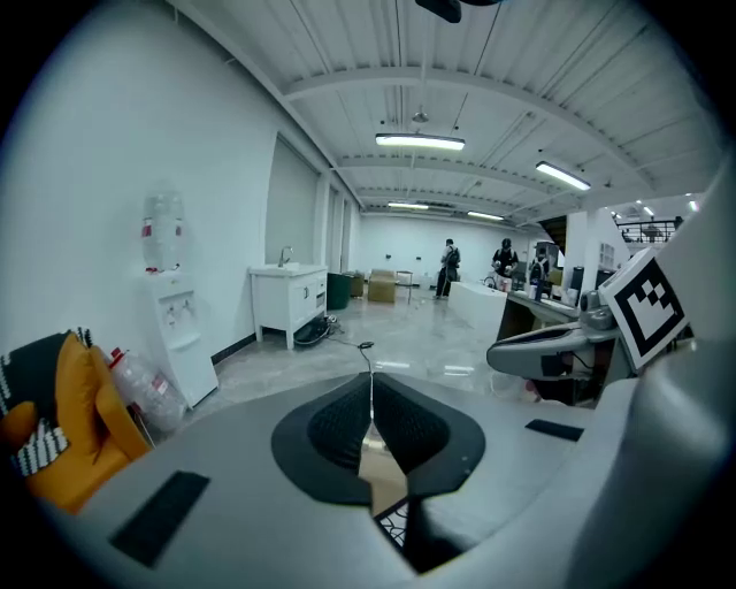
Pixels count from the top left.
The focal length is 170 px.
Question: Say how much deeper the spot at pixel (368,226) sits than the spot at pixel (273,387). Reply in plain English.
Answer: The spot at pixel (368,226) is more remote from the camera than the spot at pixel (273,387) by 13 feet.

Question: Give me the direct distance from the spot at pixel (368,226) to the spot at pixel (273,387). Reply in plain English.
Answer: The spot at pixel (368,226) and the spot at pixel (273,387) are 16 feet apart.

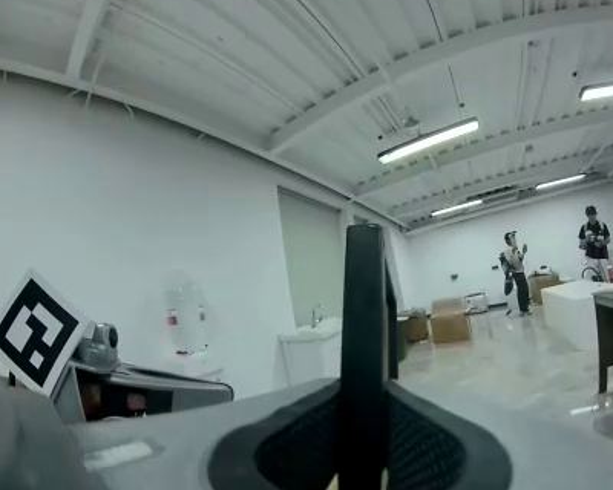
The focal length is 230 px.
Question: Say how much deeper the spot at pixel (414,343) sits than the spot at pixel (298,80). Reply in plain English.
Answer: The spot at pixel (414,343) is more remote from the camera than the spot at pixel (298,80) by 6 feet.

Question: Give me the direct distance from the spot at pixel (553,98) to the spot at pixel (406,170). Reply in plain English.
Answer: The spot at pixel (553,98) and the spot at pixel (406,170) are 8 feet apart.

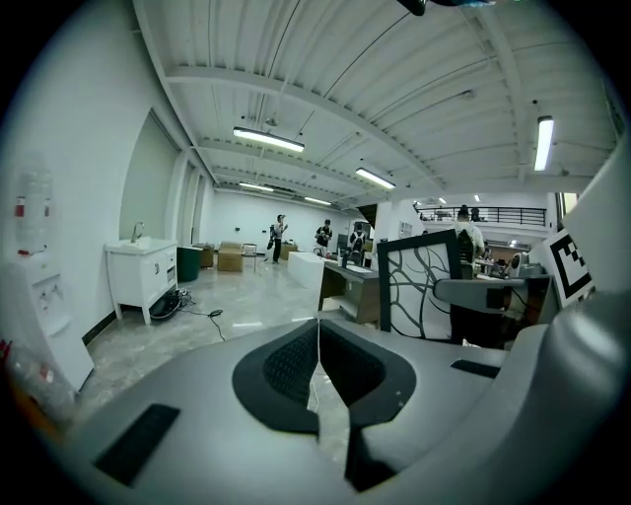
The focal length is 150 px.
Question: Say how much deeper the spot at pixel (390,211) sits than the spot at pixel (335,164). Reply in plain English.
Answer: The spot at pixel (390,211) is more remote from the camera than the spot at pixel (335,164) by 4 feet.

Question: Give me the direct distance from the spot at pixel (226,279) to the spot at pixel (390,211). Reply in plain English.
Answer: The spot at pixel (226,279) and the spot at pixel (390,211) are 16 feet apart.

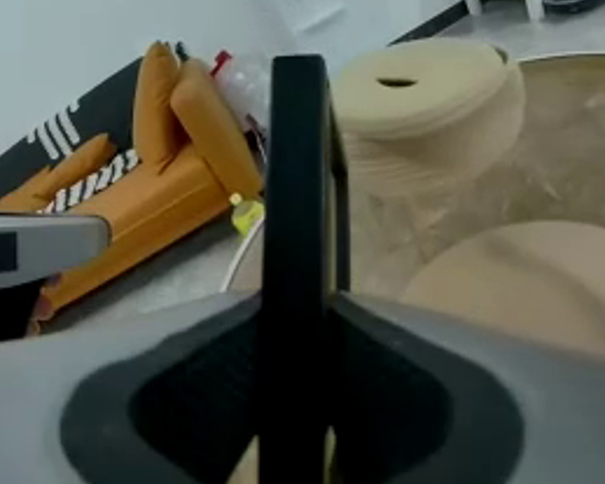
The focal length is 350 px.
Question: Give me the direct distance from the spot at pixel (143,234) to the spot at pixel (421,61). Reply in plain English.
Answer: The spot at pixel (143,234) and the spot at pixel (421,61) are 3 feet apart.

